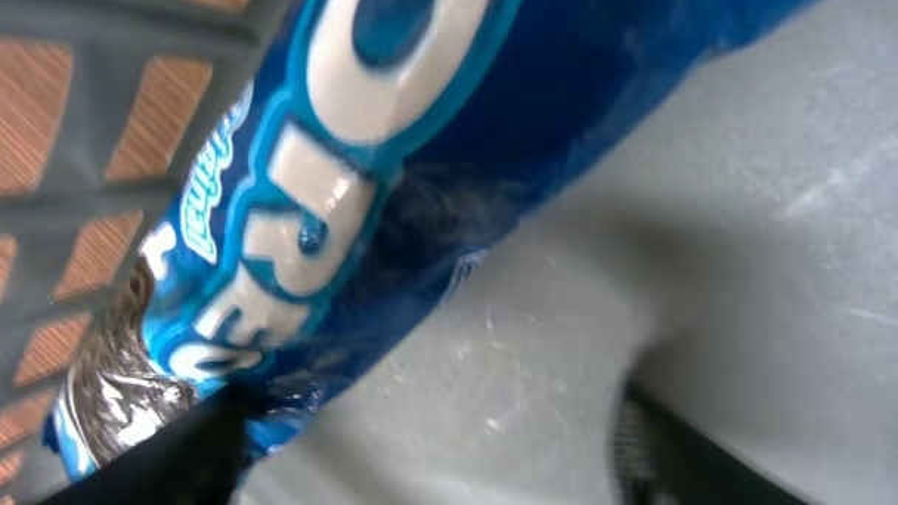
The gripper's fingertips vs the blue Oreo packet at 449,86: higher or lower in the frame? Lower.
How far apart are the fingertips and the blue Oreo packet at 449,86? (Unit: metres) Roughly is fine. 0.06 m.
